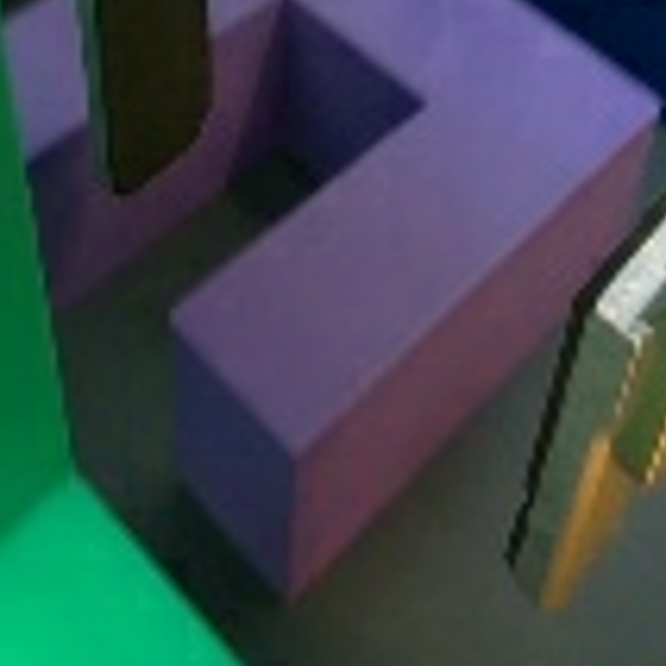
- From where the camera stands, is the point at <329, 72> or the point at <361, 204> closer?
= point at <361, 204>
- From where the camera stands, is the point at <336, 480> or the point at <65, 574> closer?
= point at <65, 574>
- From where the camera stands, is the point at <3, 367> or the point at <273, 518> closer?
= point at <3, 367>
